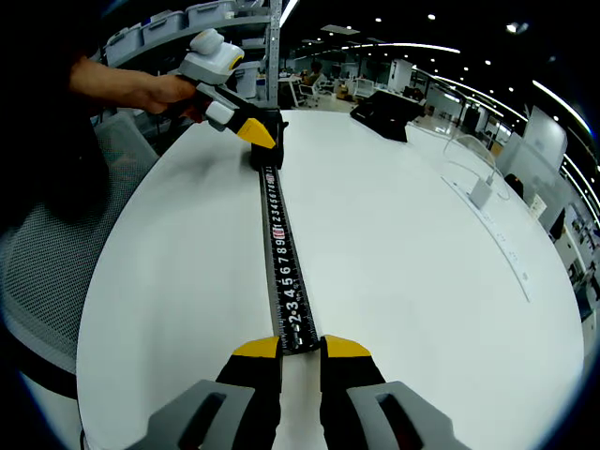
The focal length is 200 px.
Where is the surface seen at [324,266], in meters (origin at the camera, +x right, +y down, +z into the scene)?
(0.019, 0.024, 0.170)

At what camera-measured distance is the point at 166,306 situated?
131 mm

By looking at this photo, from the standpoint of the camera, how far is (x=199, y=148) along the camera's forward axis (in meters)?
0.342

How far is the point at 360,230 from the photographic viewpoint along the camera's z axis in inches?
7.91

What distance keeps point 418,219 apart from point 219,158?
0.321 meters

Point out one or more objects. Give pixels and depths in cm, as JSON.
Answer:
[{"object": "blade", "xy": [279, 240], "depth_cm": 17.3}, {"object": "case", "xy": [273, 157], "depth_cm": 25.8}]

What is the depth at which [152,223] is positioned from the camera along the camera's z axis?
7.56 inches

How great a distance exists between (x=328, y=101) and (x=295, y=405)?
4.966 meters

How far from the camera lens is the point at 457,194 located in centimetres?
28.6

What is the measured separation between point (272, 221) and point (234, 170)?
14.0 centimetres

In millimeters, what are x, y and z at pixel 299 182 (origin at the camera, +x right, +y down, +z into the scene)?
(-4, -75, 253)

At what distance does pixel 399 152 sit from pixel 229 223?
1.260ft

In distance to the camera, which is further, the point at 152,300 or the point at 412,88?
the point at 412,88

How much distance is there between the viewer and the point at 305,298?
0.134 metres

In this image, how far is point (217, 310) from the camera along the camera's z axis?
0.136m

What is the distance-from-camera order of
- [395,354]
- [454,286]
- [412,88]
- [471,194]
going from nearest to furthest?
[395,354], [454,286], [471,194], [412,88]

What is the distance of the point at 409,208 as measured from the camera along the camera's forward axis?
23.5 centimetres

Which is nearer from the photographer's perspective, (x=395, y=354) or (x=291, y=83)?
(x=395, y=354)
